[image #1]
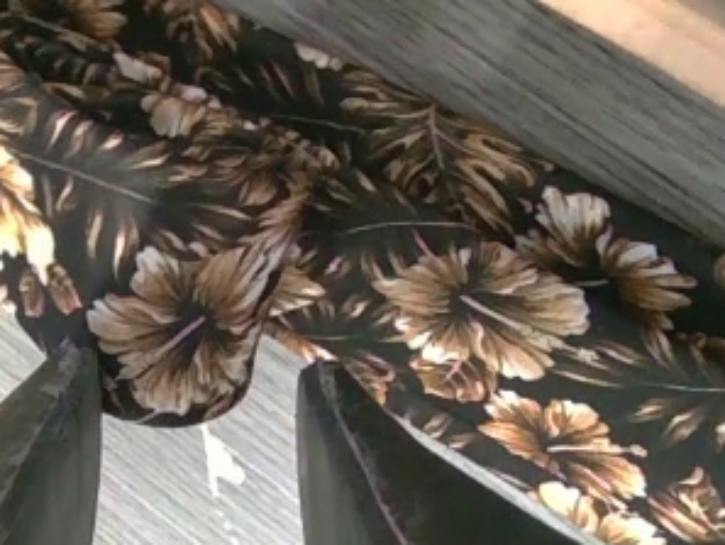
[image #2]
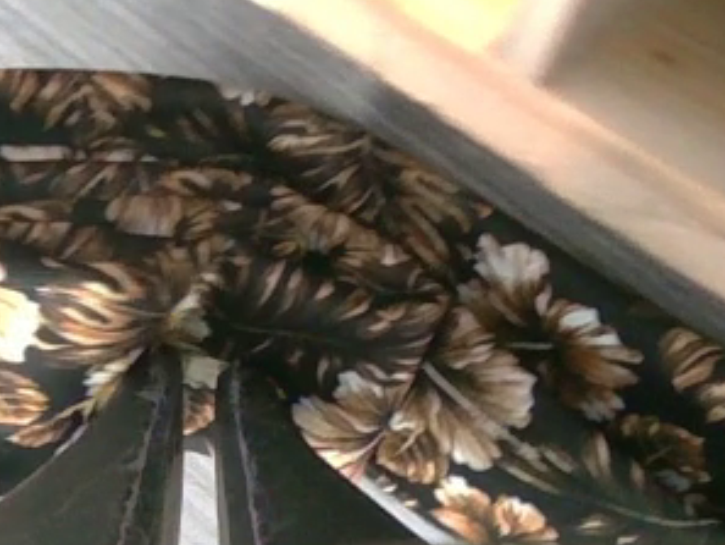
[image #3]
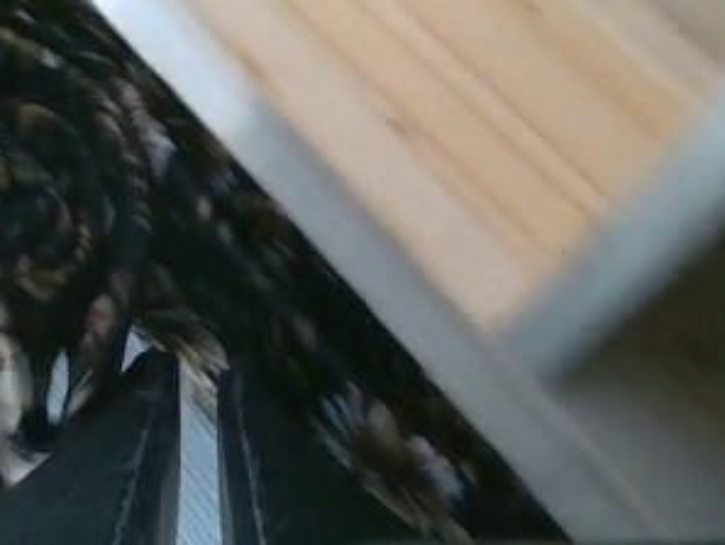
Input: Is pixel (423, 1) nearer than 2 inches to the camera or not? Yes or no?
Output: No.
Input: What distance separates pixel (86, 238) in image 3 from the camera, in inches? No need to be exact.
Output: Around 5 inches.
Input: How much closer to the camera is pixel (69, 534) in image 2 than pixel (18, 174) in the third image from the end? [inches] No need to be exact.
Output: 2 inches.
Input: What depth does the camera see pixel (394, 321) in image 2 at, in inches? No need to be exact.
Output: Around 5 inches.
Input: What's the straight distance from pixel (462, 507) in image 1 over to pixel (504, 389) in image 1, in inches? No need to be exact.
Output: Around 3 inches.
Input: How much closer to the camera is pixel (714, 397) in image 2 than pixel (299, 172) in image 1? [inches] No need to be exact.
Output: 1 inch.
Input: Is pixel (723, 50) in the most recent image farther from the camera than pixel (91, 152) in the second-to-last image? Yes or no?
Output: No.
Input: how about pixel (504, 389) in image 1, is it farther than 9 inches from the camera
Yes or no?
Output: No.
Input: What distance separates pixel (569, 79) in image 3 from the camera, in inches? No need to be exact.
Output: Around 3 inches.
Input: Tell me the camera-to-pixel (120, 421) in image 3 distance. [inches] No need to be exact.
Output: Around 4 inches.
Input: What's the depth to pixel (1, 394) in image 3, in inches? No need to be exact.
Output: Around 4 inches.
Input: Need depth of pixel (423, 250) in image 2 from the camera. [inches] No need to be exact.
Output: Around 5 inches.
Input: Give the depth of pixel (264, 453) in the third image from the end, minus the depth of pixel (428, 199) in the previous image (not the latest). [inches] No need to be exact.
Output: 3 inches.
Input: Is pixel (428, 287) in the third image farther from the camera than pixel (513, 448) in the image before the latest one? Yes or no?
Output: No.
